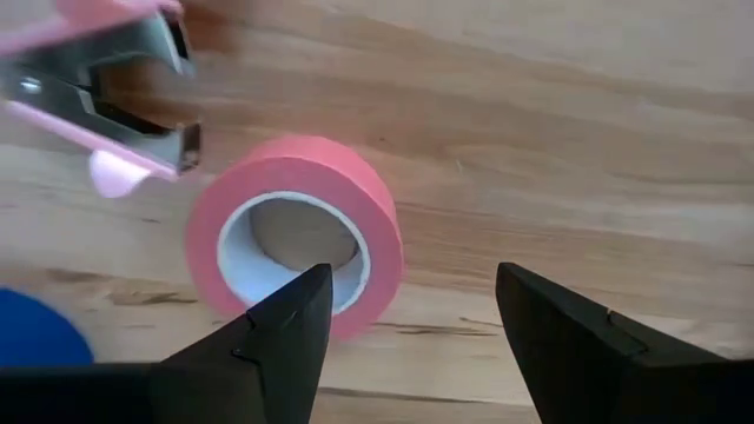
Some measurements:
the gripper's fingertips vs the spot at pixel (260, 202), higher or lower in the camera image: lower
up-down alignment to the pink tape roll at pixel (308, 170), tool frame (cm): up: 3
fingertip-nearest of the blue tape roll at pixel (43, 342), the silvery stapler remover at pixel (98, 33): silvery stapler remover
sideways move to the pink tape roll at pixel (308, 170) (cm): left: 3
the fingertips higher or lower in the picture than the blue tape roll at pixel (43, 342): higher
